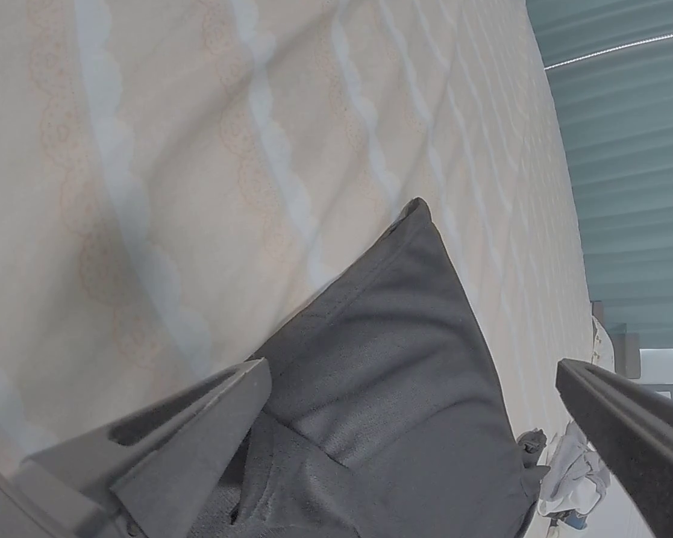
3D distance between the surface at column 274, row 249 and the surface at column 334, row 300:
4 cm
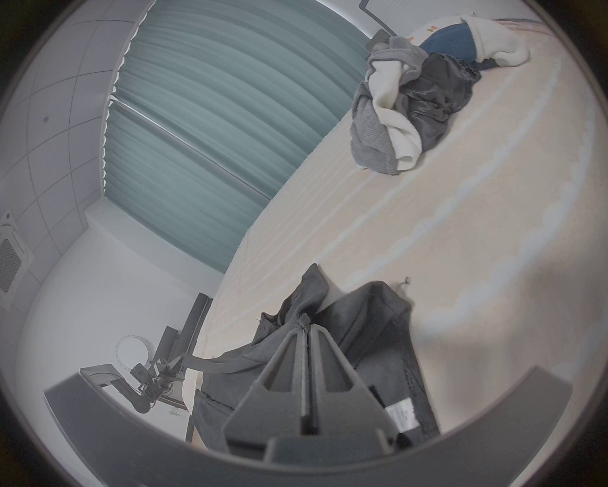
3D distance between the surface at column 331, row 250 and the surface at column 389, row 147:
16 cm
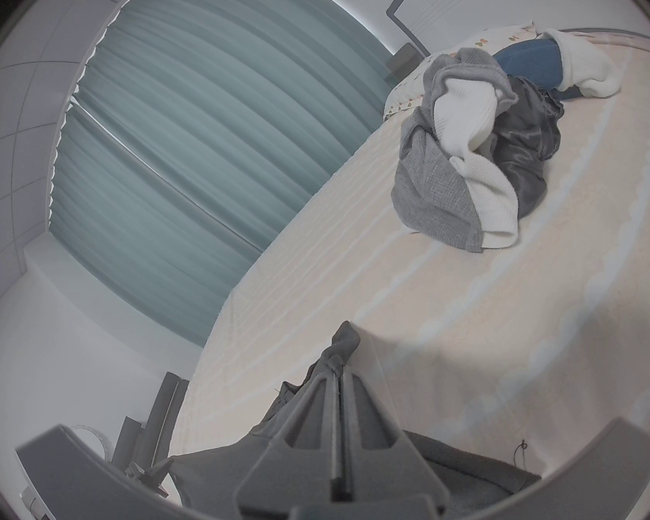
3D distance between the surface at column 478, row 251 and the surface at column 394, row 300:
10 cm
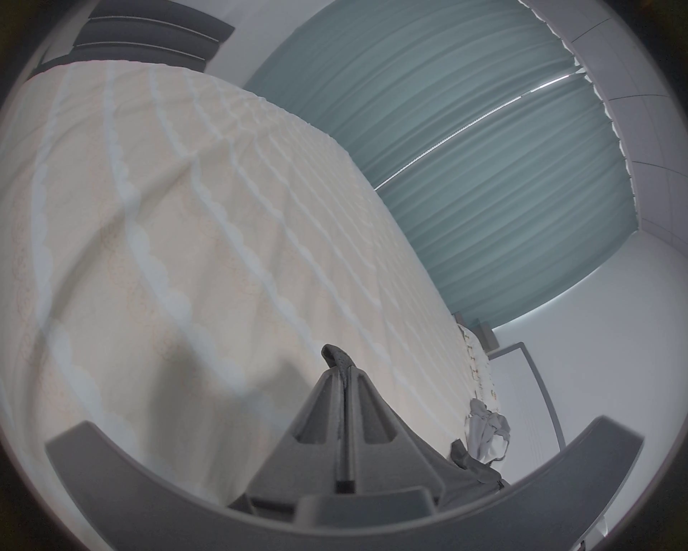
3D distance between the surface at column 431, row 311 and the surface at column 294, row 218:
63 cm
